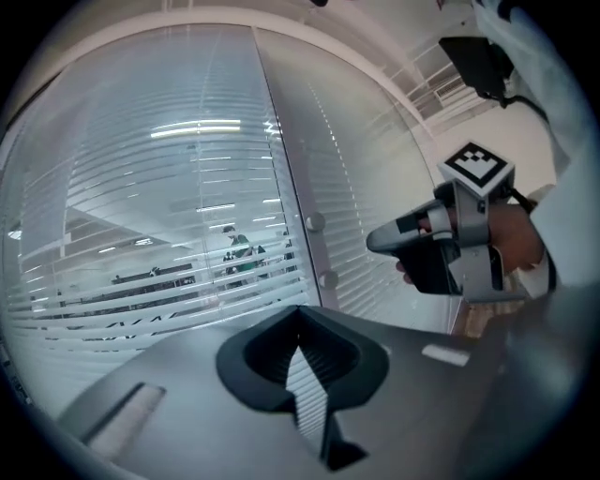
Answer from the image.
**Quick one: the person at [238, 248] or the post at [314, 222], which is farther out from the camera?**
The post.

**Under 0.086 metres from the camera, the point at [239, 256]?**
Nope.

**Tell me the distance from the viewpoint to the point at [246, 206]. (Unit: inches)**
7.5 inches.

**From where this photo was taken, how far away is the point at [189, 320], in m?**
0.139 metres.

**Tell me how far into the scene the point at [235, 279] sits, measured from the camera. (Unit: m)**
0.173 metres.

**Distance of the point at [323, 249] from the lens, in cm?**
23.1 centimetres.

